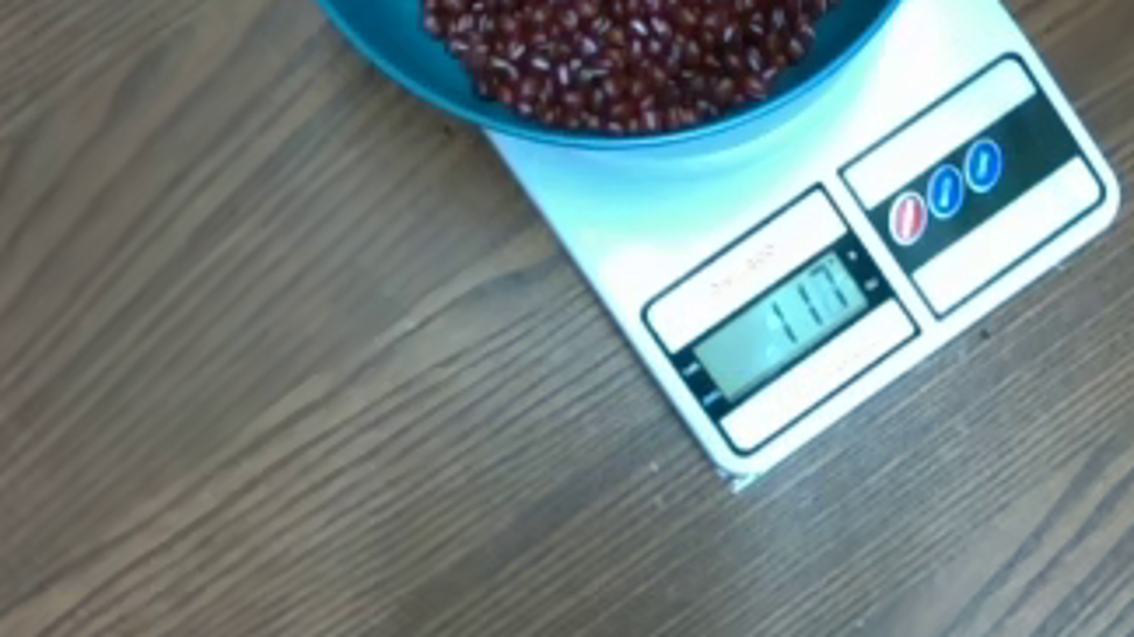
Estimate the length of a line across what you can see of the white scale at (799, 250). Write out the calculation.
Real size ≈ 15.3 cm
Opposite edges: (615, 315), (1023, 38)
Size in pixels = √((1023 - 615)² + (315 - 38)²) = 493 px
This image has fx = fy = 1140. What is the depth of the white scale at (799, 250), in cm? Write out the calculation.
Distance from the camera = focal length × real size / size in pixels = 1140 × 15.3 / 493 = 35.4 cm
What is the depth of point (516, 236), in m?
0.362
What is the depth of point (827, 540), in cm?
35.8
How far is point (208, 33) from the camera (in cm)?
36.5
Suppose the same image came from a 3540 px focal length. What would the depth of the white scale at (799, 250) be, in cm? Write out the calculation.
Distance from the camera = focal length × real size / size in pixels = 3540 × 15.3 / 493 = 109.9 cm
